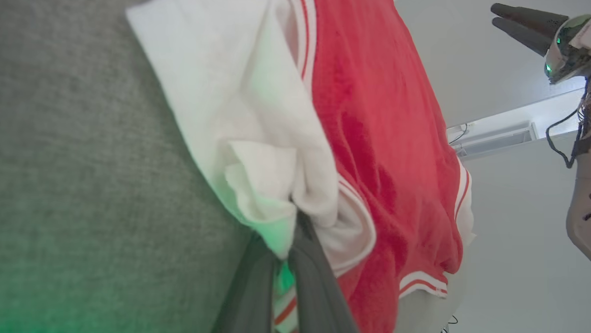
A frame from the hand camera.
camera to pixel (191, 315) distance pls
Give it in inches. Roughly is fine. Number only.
3
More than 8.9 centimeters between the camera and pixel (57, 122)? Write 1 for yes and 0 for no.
0
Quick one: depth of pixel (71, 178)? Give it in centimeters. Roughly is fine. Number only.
5
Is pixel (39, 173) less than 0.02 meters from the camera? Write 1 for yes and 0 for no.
0
